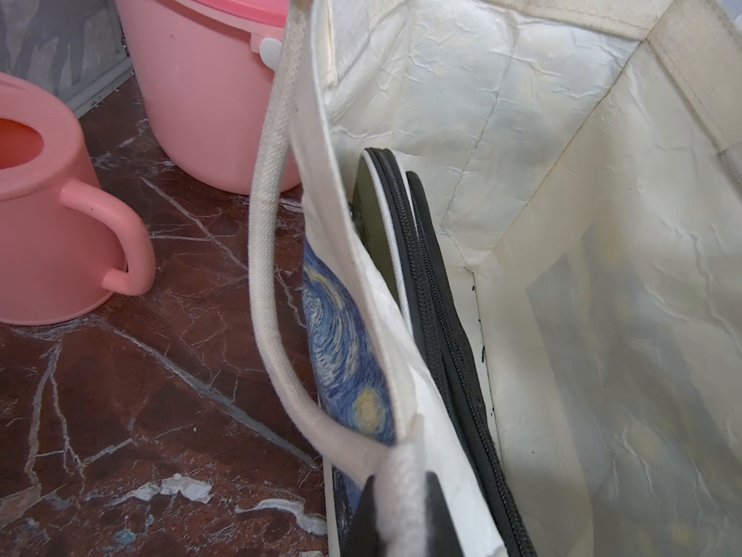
Relative to the jaws, the side-to-side position of the pink watering can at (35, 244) is 212 mm left.
The depth at the pink watering can is 195 mm.
On the wrist cam picture, the pink watering can is away from where the fingers aim, vertically, by 27 mm up.
